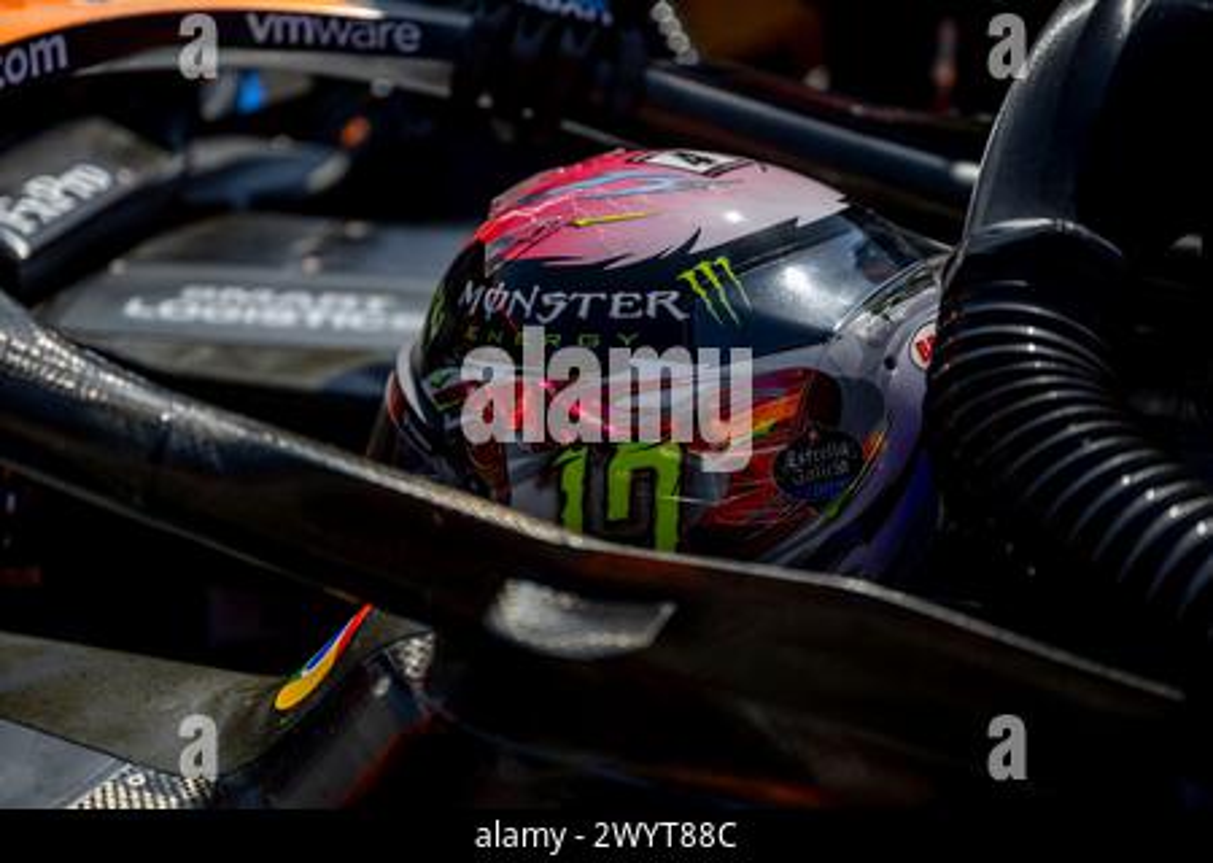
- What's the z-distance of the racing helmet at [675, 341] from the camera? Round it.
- approximately 5 feet
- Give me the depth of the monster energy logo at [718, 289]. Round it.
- approximately 5 feet
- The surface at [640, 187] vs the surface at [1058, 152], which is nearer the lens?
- the surface at [1058, 152]
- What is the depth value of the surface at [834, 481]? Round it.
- approximately 5 feet
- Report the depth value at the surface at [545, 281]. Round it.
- approximately 5 feet
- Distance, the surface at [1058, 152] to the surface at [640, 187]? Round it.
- approximately 1 foot
